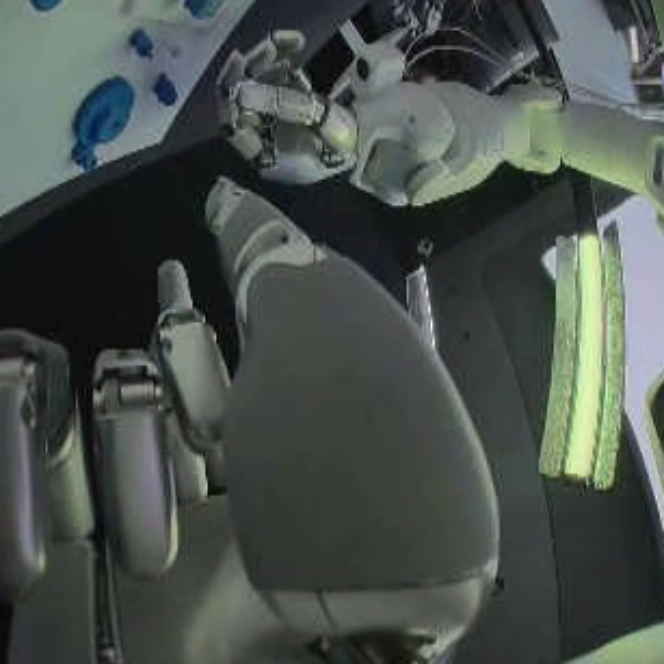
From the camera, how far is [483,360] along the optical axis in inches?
73.93

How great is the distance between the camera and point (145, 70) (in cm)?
18.4

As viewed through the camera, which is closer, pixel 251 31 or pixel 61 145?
pixel 61 145

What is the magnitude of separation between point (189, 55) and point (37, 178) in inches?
7.24

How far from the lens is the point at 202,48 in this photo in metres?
0.232

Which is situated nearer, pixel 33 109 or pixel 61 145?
pixel 33 109

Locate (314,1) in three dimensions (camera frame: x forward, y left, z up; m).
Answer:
(0.325, -0.002, 0.388)

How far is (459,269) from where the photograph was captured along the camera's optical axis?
245.1 cm

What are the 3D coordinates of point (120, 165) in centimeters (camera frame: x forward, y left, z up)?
(28.0, 26.3, 17.7)

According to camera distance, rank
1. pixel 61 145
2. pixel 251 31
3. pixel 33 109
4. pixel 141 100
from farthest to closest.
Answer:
pixel 251 31 → pixel 141 100 → pixel 61 145 → pixel 33 109

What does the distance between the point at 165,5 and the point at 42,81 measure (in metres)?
0.099

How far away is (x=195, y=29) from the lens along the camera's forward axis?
0.195 metres

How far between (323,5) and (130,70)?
351mm

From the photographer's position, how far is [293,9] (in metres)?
0.307

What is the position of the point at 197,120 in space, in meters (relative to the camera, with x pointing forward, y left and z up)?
(0.385, 0.202, 0.279)

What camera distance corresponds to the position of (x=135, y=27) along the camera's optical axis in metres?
0.133

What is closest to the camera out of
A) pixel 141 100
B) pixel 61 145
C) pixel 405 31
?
pixel 61 145

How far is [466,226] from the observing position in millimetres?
2572

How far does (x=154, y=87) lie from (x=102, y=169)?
0.110 m

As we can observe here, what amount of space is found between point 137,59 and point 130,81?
2.2cm

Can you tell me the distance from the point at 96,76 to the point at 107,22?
1.74 inches

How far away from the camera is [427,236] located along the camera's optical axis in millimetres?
2621
